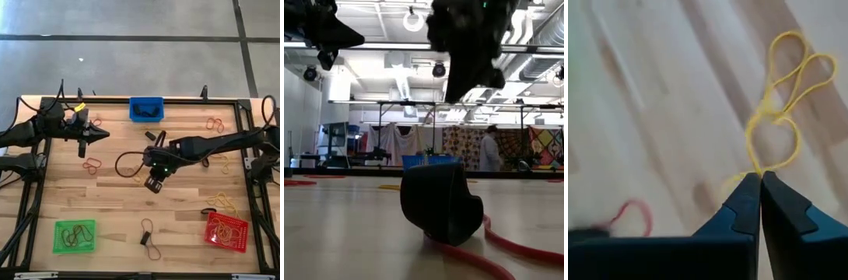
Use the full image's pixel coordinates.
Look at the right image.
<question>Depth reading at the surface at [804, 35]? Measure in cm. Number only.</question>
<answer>21.2</answer>
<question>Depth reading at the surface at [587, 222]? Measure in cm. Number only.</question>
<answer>28.9</answer>
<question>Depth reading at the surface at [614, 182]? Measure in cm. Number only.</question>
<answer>27.8</answer>
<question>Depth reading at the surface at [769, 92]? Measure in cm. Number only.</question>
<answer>22.2</answer>
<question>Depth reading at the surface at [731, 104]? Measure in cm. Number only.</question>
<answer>23.5</answer>
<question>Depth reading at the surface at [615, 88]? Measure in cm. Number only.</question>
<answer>28.0</answer>
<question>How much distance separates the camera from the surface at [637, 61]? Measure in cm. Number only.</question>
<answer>27.1</answer>
